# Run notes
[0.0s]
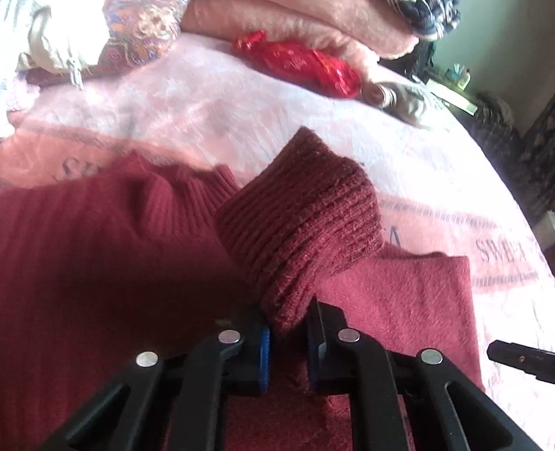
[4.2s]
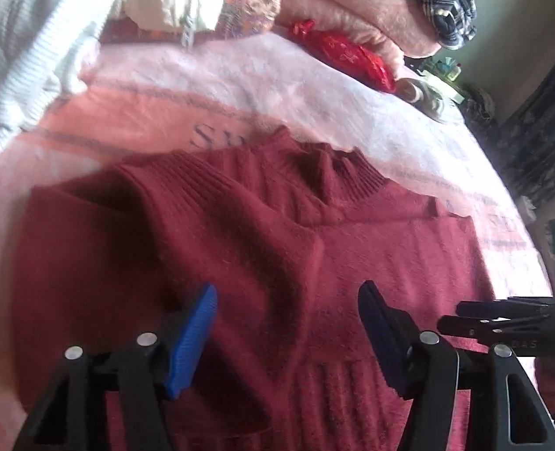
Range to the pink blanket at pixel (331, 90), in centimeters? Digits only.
45.7
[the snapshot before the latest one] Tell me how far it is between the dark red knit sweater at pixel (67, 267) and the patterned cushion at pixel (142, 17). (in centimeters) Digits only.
35.4
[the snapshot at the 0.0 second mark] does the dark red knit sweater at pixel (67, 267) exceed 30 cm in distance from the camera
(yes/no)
No.
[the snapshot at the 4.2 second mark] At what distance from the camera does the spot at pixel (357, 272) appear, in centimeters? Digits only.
24.0
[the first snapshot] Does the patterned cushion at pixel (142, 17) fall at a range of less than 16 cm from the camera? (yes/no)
No.
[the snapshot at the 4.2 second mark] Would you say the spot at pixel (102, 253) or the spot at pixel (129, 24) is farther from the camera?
spot at pixel (129, 24)
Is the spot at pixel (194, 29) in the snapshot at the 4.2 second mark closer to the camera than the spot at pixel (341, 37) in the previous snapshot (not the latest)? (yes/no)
Yes.
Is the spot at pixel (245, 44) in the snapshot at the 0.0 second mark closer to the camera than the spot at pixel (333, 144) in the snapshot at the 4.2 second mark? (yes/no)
No.
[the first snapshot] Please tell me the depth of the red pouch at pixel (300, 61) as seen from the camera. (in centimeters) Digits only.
49.7
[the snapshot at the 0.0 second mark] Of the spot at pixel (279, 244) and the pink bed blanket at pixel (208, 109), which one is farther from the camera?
pink bed blanket at pixel (208, 109)
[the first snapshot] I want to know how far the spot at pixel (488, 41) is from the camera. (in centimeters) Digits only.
113.8
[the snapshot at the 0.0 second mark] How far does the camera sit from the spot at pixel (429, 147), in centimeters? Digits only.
48.8
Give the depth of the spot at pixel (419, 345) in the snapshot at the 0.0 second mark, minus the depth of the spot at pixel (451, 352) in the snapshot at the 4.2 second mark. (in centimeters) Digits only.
13.0
